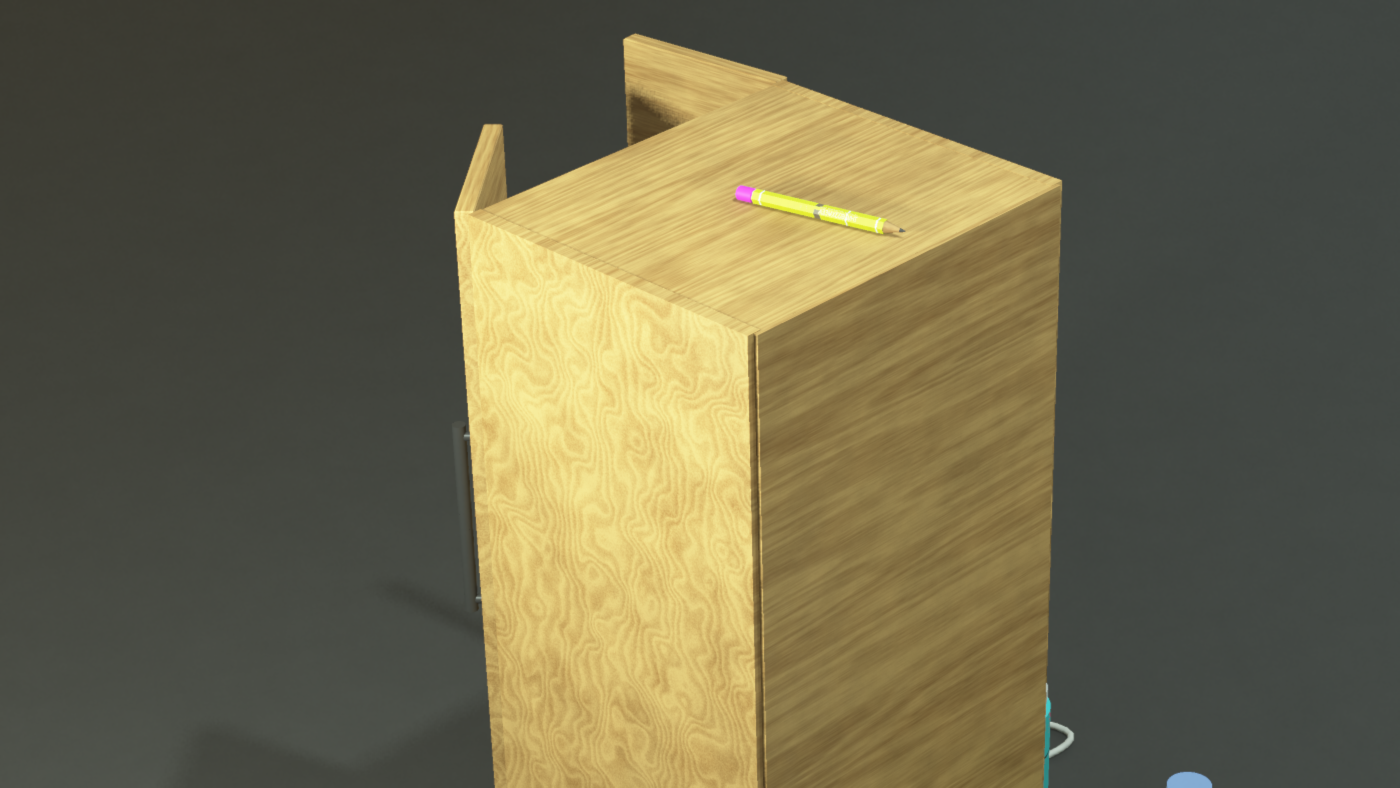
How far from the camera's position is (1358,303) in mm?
3482

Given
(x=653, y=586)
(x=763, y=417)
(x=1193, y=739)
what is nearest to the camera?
(x=763, y=417)

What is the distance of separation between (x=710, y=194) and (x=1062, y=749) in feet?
2.443

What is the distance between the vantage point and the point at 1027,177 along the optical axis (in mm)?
2254

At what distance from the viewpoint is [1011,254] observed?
222.7 centimetres

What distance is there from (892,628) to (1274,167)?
1.679 meters

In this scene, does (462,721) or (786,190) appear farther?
(462,721)

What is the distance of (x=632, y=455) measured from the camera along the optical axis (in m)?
2.188

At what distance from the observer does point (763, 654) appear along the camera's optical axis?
2.173 metres

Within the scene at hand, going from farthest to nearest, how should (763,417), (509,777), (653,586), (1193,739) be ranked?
(1193,739) → (509,777) → (653,586) → (763,417)

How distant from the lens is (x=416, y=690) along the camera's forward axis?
2.867m

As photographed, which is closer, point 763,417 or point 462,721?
point 763,417

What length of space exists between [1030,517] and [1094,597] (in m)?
0.639

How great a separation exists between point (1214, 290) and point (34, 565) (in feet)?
4.338

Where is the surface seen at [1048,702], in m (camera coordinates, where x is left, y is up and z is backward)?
(-0.283, -0.251, -2.584)

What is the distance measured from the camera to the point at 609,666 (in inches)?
90.58

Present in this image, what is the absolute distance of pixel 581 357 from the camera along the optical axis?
2.190 metres

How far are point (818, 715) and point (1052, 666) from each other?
0.674m

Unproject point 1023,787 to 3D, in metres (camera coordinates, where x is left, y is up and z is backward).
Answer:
(-0.251, -0.306, -2.471)

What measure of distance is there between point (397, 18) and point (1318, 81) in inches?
48.27

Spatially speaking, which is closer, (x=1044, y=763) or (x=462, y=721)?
(x=1044, y=763)

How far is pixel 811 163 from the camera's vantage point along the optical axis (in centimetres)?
228.6

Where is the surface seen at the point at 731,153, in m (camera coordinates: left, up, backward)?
(-0.023, 0.174, -2.305)
